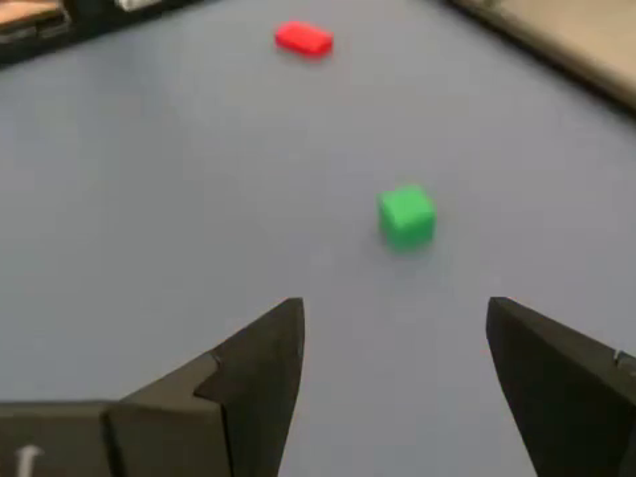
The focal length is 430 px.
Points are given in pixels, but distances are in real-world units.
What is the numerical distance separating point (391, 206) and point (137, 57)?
0.357 metres

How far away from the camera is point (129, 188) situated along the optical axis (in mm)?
365

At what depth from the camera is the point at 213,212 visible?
344mm

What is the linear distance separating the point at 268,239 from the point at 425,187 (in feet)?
0.429

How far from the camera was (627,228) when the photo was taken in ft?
0.964

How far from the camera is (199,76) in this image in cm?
45.2

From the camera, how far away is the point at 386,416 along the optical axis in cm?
23.9

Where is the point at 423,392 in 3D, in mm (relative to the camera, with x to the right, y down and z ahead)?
(62, 90, 244)

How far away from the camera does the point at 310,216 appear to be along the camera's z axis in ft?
1.092

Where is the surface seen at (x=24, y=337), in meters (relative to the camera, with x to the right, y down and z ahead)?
(-0.191, 0.065, 0.295)

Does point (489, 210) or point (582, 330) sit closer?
point (582, 330)

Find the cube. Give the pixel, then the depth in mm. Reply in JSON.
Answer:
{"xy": [407, 216], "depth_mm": 286}

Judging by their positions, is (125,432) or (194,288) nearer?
(125,432)

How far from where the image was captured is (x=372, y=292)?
11.32 inches

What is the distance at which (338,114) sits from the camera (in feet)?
1.310

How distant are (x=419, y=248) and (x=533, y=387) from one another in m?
0.228

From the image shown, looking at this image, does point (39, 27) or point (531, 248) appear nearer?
point (531, 248)

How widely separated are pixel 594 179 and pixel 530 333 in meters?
0.311
